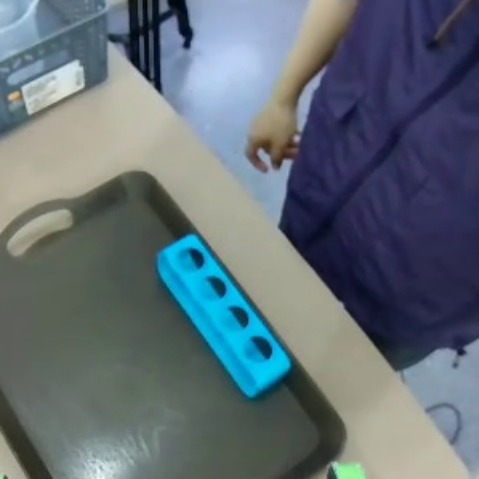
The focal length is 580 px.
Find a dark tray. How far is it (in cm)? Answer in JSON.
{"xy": [144, 450], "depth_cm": 56.8}
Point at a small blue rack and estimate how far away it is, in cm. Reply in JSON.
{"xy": [204, 290], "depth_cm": 58.0}
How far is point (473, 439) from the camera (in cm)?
143.7
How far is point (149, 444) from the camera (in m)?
0.571
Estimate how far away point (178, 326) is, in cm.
61.5
